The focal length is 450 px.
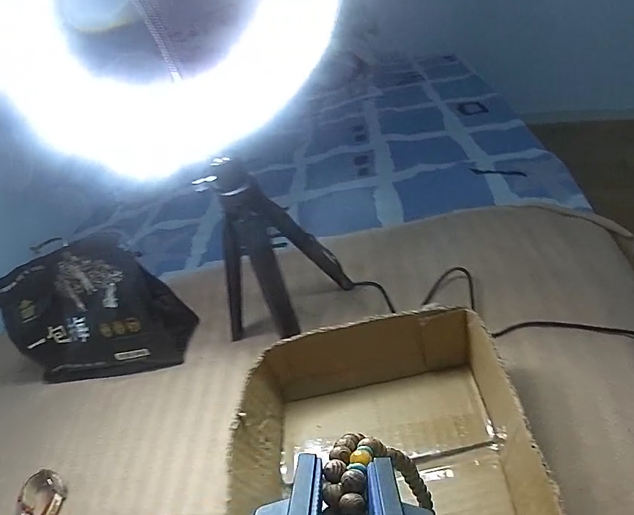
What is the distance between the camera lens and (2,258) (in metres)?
0.771

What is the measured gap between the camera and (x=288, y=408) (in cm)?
35.0

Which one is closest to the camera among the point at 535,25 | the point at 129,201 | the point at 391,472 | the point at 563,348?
the point at 391,472

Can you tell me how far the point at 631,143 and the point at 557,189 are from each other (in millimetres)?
1108

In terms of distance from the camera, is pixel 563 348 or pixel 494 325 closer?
pixel 563 348

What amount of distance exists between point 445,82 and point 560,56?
0.686 metres

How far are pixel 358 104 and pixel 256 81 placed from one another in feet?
2.670

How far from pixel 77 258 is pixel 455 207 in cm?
44.3

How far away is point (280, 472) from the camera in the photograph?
0.300 m

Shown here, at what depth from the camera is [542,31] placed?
1.314 m

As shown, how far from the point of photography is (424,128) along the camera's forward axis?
0.821 metres

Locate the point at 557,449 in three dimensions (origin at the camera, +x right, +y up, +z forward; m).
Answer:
(0.167, -0.126, 0.259)

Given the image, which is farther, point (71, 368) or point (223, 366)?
point (71, 368)

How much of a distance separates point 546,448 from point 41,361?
1.842 feet

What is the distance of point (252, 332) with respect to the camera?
459mm

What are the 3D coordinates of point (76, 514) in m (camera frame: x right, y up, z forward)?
(-0.229, -0.224, 0.325)

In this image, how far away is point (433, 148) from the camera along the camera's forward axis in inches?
28.89

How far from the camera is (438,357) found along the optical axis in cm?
33.5

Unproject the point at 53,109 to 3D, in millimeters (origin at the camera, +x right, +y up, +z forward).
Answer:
(-202, 125, 297)

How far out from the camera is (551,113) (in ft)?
4.878

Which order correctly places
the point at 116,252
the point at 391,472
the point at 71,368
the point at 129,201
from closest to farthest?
1. the point at 391,472
2. the point at 116,252
3. the point at 71,368
4. the point at 129,201

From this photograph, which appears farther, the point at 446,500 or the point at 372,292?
the point at 372,292

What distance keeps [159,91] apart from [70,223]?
860 mm
